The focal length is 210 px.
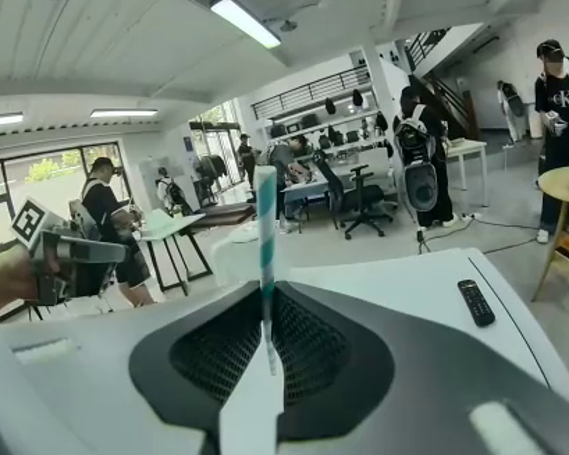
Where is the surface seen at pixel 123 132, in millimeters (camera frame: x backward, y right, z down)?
(-3913, -3887, -2117)

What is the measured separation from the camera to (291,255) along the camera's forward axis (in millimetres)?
2481

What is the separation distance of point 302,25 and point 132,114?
3.069 meters

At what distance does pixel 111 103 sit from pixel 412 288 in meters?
4.717

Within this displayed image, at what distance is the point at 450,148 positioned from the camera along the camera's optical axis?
6.512 feet

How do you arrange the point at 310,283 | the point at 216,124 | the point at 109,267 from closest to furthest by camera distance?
1. the point at 109,267
2. the point at 310,283
3. the point at 216,124

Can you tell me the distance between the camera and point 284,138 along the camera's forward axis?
10.822ft

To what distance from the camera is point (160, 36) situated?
4.947 ft

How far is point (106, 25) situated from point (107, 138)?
3692mm

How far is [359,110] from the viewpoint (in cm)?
275.4

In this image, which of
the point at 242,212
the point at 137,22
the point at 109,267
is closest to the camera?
the point at 109,267

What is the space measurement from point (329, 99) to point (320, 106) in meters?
0.369

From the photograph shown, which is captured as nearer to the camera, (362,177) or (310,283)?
(310,283)

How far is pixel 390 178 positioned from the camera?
99.22 inches

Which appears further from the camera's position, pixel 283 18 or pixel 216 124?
pixel 216 124

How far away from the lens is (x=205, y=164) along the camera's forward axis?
497.4 cm

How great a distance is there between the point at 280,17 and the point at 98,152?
4.851 meters

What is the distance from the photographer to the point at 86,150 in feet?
11.322

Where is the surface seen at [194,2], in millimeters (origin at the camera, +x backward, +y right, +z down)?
(-1053, -754, -1849)

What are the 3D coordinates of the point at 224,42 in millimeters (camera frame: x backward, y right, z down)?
(-2029, -772, -2380)

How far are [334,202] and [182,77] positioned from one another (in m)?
3.152

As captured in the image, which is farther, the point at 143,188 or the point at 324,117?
the point at 143,188

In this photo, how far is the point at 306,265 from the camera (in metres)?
2.222
